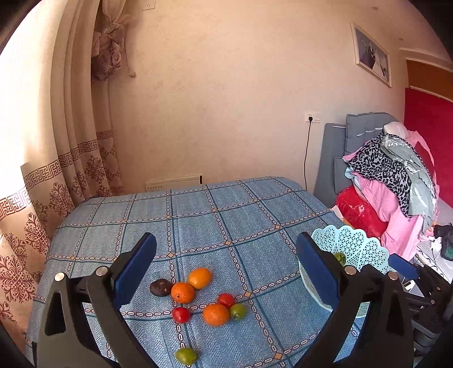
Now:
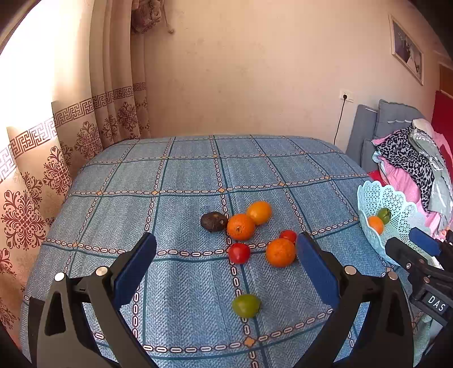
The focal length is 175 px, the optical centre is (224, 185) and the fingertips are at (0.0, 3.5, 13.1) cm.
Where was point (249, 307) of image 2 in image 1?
[188, 358]
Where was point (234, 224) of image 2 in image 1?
[174, 291]
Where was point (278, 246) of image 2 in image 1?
[211, 310]
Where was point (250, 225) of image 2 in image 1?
[190, 291]
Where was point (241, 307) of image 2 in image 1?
[181, 357]
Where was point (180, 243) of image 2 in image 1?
[136, 305]
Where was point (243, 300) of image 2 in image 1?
[183, 352]
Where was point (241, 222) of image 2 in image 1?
[180, 290]
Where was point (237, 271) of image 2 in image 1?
[181, 328]
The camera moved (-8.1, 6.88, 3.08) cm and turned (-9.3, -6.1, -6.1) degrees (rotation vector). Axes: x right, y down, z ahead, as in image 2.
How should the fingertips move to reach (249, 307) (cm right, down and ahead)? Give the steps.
Same point in image 1: (188, 358)
Lens distortion: too large to triangulate
Depth by eye ≈ 14.6 cm
Right of the camera ≈ 2.5 cm
Down from the camera ≈ 12.6 cm
From the fingertips = (right, down, depth) - fingertips = (2.5, 12.6, 14.6) - (0.0, 3.5, 13.1) = (2.5, 9.1, 1.5) cm
Would the fingertips close on that exact spot? no
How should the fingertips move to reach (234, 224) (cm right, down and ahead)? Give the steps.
Same point in image 1: (174, 291)
Lens distortion: too large to triangulate
Depth by eye ≈ 23.2 cm
Right of the camera = (x - centre x) · depth / focal length = (234 - 224) · 23.2 / 175 = 1.3 cm
Down from the camera = (y - centre y) · depth / focal length = (224 - 185) · 23.2 / 175 = 5.2 cm
From the fingertips = (right, down, depth) - fingertips = (1.3, 5.2, 23.2) - (0.0, 3.5, 13.1) = (1.3, 1.7, 10.1) cm
Would the fingertips close on that exact spot? no
